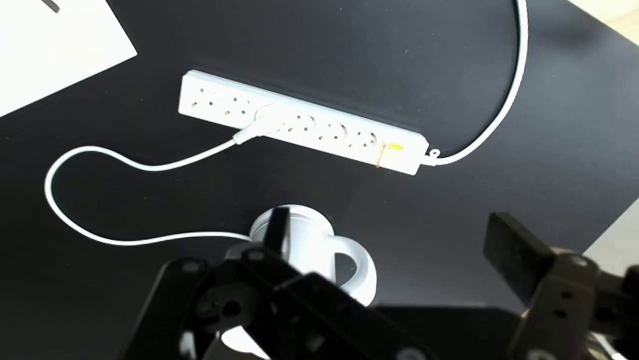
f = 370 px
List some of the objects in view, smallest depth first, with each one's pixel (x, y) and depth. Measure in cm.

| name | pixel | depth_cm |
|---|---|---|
| white paper sheet | [44, 52] | 45.2 |
| white power strip | [219, 100] | 46.7 |
| white electric kettle | [313, 244] | 50.0 |

